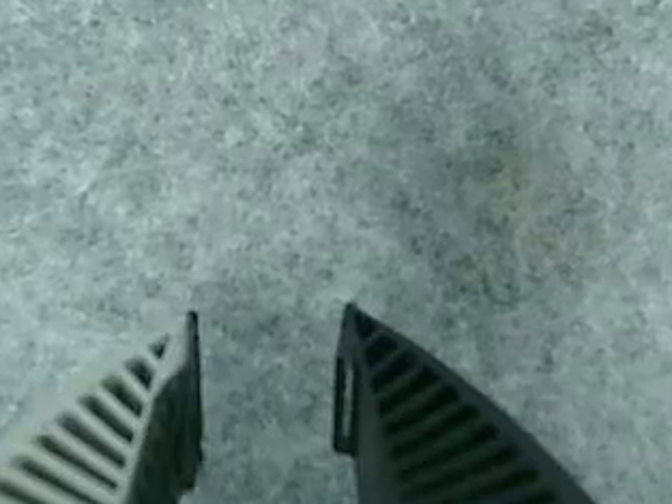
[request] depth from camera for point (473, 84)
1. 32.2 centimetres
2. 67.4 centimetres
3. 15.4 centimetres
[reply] 3
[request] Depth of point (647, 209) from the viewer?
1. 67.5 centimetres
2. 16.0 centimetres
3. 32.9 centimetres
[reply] 2
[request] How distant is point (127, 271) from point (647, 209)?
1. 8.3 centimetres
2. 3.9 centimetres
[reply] 1
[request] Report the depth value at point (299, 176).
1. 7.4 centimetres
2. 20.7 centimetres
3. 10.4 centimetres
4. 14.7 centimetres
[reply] 4
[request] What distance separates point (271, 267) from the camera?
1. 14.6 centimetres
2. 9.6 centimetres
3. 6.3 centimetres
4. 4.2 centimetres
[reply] 1
